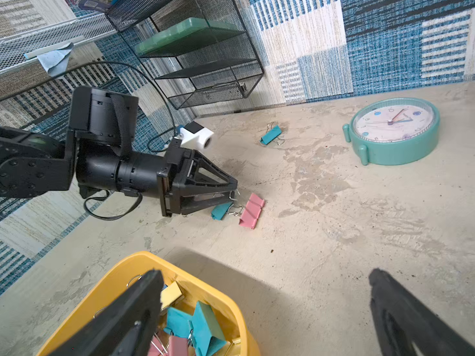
If a scanner bar swept this photo starting at its right side, which would it pass over sooner, the round teal clock or the teal clip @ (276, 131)? -> the round teal clock
Relative to the round teal clock, is the camera's pointing error a leftward one? -> yes
Pulled directly away from the camera, would the teal clip lead the way ahead of the round teal clock? -> yes
Subtracting the camera distance of the teal clip from that of the round teal clock, is the result positive or negative? -> negative
